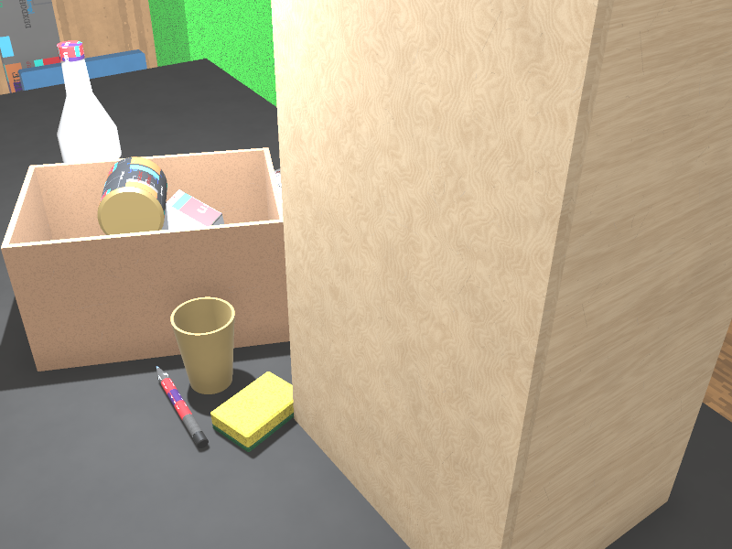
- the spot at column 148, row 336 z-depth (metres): 0.90
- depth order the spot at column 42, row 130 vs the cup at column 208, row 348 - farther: spot at column 42, row 130
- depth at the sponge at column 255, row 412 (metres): 0.81
